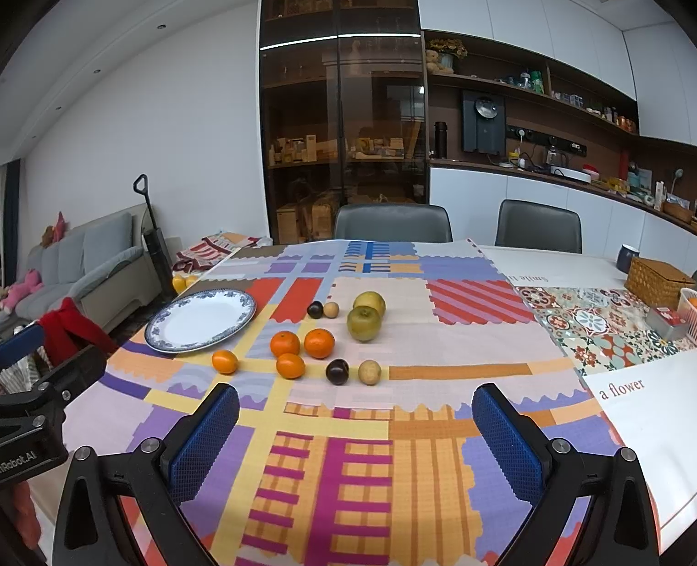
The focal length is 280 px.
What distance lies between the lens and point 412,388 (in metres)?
0.307

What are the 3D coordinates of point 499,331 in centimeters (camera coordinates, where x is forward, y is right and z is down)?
(39.6, 23.8, 7.4)

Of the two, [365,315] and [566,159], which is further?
[566,159]

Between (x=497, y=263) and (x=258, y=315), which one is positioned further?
(x=497, y=263)

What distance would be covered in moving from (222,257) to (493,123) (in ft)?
5.801

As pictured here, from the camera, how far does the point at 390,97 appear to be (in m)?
1.216

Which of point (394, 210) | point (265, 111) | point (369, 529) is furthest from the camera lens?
point (265, 111)

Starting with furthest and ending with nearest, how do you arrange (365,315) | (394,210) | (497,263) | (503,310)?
(394,210), (497,263), (503,310), (365,315)

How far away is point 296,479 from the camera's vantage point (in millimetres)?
207

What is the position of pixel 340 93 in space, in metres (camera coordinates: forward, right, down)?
(1.197, -0.047, -0.958)

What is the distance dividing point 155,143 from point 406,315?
89.21 inches

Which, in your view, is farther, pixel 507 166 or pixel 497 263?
pixel 507 166

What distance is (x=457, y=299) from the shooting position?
501 mm

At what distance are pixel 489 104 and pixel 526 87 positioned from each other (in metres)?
0.290

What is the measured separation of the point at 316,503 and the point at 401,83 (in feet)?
5.226

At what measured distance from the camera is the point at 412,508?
0.573 feet

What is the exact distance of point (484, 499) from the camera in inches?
6.67

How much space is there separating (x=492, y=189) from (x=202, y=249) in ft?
5.421

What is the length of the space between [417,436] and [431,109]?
1722 mm

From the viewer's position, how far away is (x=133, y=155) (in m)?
1.639

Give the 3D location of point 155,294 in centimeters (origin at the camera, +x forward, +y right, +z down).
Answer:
(197.1, -162.1, 7.2)

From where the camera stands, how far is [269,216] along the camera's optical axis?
1.484m

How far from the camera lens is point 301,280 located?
23.84 inches
